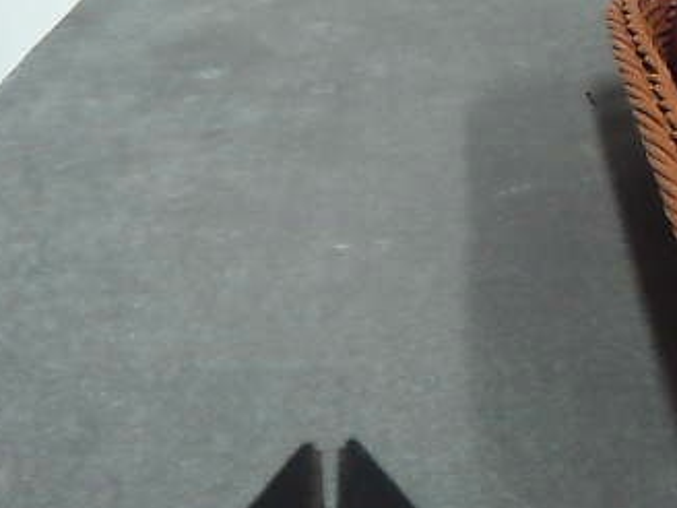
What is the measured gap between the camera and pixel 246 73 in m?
0.541

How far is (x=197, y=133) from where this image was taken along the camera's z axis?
1.565ft

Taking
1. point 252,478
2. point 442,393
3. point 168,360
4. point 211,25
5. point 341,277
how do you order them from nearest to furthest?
point 252,478 → point 442,393 → point 168,360 → point 341,277 → point 211,25

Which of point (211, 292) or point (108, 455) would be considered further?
point (211, 292)

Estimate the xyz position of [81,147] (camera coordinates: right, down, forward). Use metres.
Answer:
(-0.131, -0.054, 0.477)

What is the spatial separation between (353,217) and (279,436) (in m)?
0.127

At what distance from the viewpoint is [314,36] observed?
586mm

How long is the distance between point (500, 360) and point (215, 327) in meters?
0.103

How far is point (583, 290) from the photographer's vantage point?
0.336 meters

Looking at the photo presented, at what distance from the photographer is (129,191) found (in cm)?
43.3

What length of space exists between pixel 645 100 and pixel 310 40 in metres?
0.292

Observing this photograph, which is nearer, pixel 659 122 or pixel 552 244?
pixel 659 122

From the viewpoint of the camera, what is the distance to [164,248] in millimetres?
389

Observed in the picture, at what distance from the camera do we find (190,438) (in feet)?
0.967

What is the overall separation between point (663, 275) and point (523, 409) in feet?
0.283

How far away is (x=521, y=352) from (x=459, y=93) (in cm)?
20.5

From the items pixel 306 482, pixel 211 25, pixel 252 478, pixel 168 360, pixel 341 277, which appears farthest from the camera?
pixel 211 25

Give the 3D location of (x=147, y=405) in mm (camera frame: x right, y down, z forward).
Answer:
(-63, 50, 309)

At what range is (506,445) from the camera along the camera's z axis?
0.914 ft

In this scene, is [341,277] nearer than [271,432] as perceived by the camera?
No

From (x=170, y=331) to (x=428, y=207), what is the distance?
4.80 inches

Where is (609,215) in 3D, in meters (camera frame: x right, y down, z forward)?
(0.108, -0.015, 0.374)

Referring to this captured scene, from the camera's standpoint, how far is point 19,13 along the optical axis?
2.468 ft
